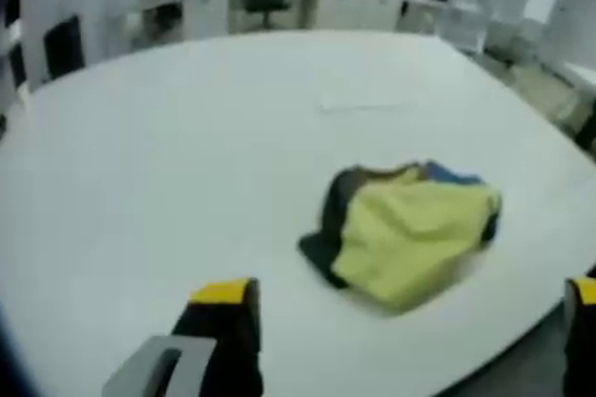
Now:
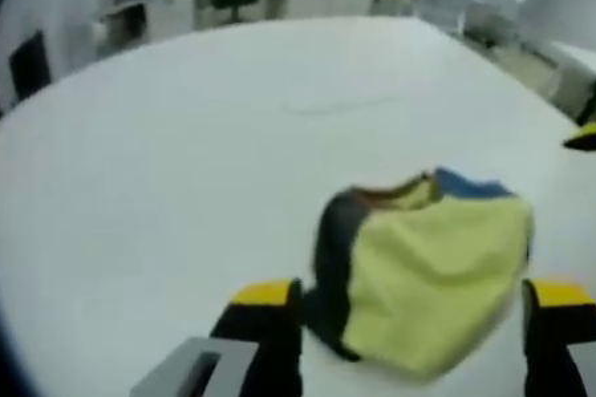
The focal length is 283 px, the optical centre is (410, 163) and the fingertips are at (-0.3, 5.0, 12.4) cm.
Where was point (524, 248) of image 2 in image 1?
[486, 222]
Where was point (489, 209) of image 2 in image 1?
[461, 191]
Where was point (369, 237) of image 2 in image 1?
[363, 198]
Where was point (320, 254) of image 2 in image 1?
[327, 208]
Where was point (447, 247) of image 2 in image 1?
[422, 213]
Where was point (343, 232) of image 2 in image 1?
[345, 193]
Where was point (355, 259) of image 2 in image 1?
[350, 211]
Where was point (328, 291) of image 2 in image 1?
[327, 232]
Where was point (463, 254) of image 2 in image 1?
[434, 219]
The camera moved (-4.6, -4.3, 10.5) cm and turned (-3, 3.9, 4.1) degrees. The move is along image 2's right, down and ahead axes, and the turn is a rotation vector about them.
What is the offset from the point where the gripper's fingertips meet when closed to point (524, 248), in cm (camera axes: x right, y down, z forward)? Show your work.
In image 1: (486, 222)
Lens distortion: too large to triangulate
Depth by eye ≈ 29.6 cm
Right of the camera ≈ 13.2 cm
Down from the camera ≈ 9.8 cm
Offset = (right, down, depth) - fingertips = (13.2, 9.8, 29.6) - (-0.3, 5.0, 12.4) = (13.5, 4.8, 17.2) cm
Between the fingers? no
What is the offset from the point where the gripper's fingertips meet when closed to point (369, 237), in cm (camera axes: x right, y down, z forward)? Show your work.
In image 1: (363, 198)
Lens distortion: small
Without the rotation = (363, 198) rotated by (3, -3.9, -4.1) degrees = (345, 187)
Parallax in y = 187 - 237 = -50 px
Pixels from centre = 187 - 163 = 24 px
Depth = (focal length * move down - pixels from centre * move ahead) / parallax = (283 * (-4.3) - 24 * 10.5) / (-50) = (-1216.9 - 252) / (-50) = -1468.9 / (-50) = 29.4 cm
Right of the camera ≈ -4.4 cm
Down from the camera ≈ 7.9 cm
Offset = (right, down, depth) - fingertips = (-4.4, 7.9, 29.4) - (-0.3, 5.0, 12.4) = (-4.1, 2.9, 17.0) cm
Between the fingers? no
